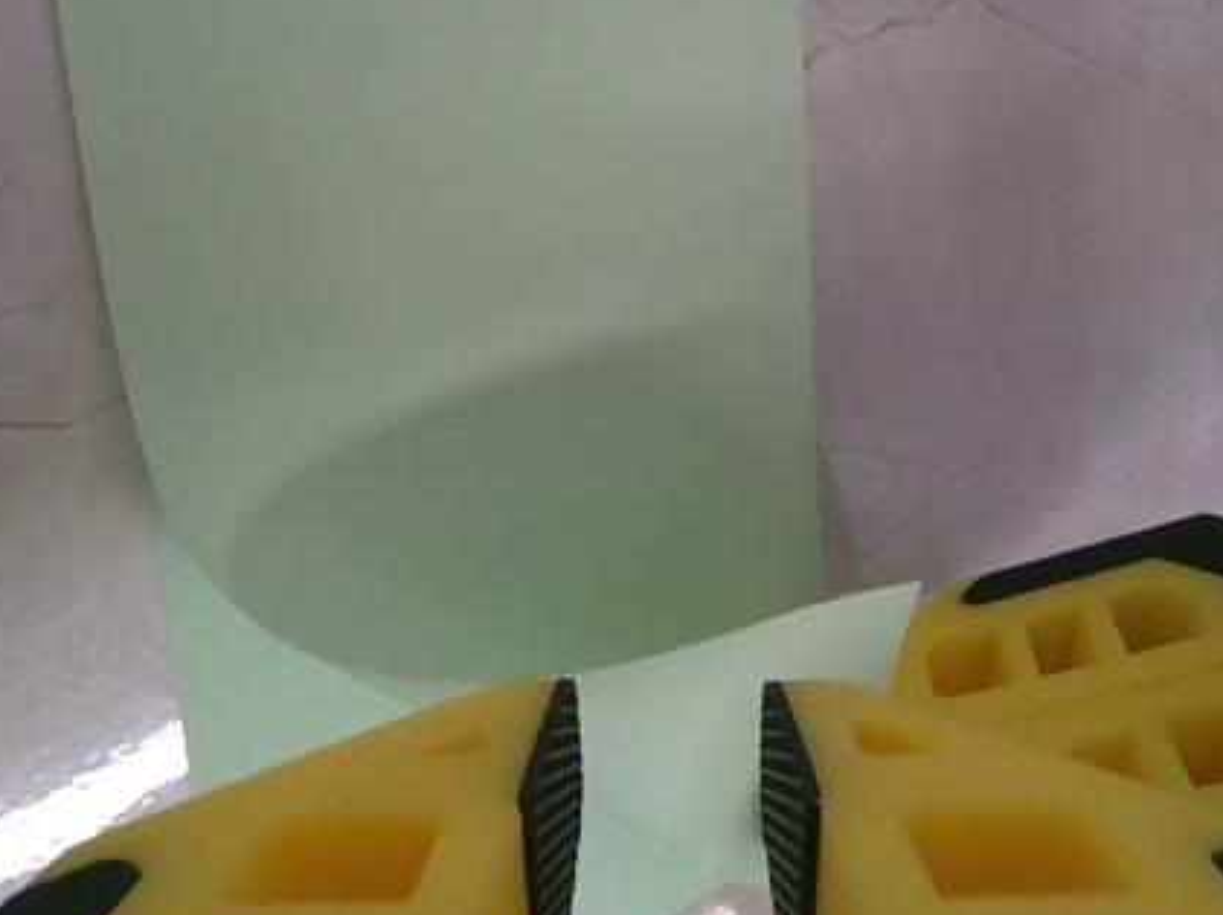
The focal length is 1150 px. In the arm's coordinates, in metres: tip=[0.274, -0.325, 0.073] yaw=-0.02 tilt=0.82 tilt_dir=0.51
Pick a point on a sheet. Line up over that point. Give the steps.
Sheet: pixel (445, 129)
Where the gripper would land: (352, 583)
Offset right in the image ≈ 0.012 m
Offset up in the image ≈ 0.052 m
Image right, in the arm's axes = (cos(yaw), sin(yaw)) = (cos(-0.02), sin(-0.02)) = (1.000, -0.020)
Image up, in the arm's axes = (-sin(yaw), cos(yaw)) = (0.020, 1.000)
Move = offset right × image right + offset up × image up = 0.012 × (1.000, -0.020) + 0.052 × (0.020, 1.000) = (0.013, 0.052) m
Target = tip + move = (0.274, -0.325) + (0.013, 0.052) = (0.287, -0.273) m
Distance to move = √(0.013² + 0.052²) = 0.054 m
Lined up before the move (within 0.02 m)? 0.054 ≥ 0.02, so no
